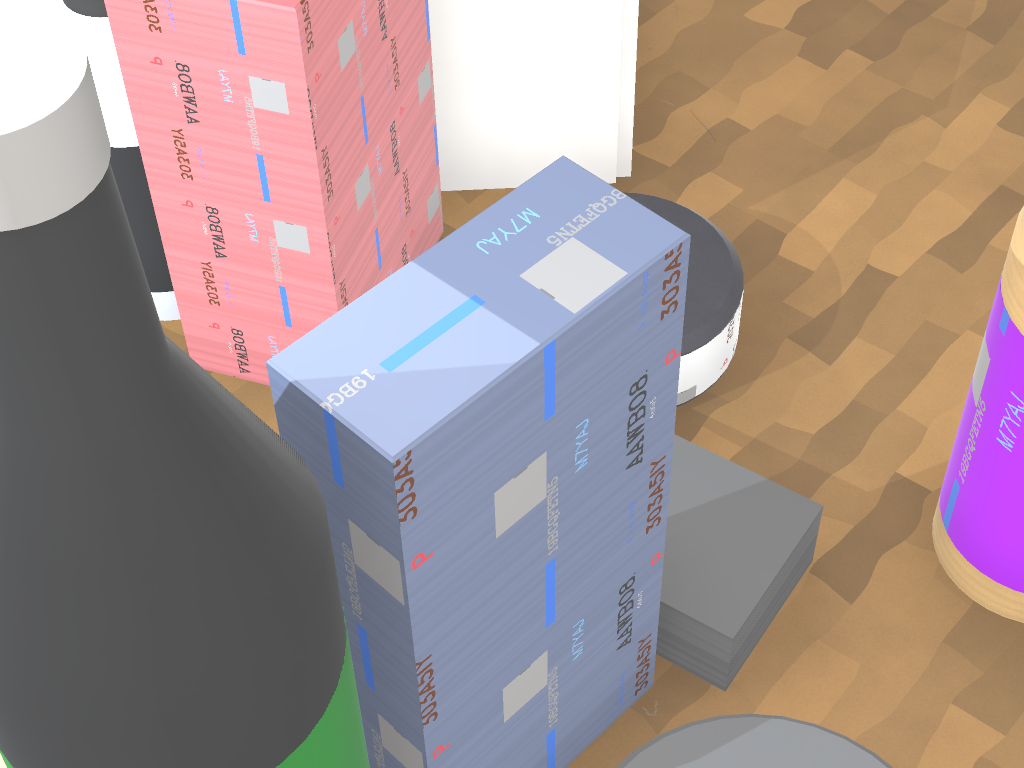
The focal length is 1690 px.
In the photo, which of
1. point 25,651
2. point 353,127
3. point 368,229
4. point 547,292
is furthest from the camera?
point 368,229

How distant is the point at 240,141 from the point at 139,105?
0.034 m

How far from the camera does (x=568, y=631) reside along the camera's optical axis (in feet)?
1.459

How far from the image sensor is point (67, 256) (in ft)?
0.824

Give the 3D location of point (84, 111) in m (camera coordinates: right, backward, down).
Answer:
(-0.061, -0.240, -0.039)

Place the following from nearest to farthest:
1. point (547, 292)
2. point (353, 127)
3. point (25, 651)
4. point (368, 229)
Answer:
1. point (25, 651)
2. point (547, 292)
3. point (353, 127)
4. point (368, 229)

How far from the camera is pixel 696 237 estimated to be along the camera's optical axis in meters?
0.598

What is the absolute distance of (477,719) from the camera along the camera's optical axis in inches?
17.00

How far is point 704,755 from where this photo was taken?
0.366 m

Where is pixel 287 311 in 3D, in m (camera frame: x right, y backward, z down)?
(-0.075, -0.566, -0.024)

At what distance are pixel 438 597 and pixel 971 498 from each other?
0.205 m

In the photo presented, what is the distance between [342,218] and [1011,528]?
0.228 metres

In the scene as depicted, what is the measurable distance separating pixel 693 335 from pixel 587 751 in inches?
5.78

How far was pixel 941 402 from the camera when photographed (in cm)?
59.1

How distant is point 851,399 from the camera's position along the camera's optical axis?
593mm

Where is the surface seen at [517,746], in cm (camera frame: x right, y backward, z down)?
(0.2, -46.2, 9.9)

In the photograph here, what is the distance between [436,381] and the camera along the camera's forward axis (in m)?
0.346

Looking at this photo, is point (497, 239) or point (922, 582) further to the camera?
point (922, 582)

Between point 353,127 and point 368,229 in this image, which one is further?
point 368,229

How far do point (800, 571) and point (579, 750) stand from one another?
95 millimetres

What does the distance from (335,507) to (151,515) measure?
0.086m

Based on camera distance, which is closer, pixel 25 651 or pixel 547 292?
pixel 25 651

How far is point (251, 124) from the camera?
1.661ft
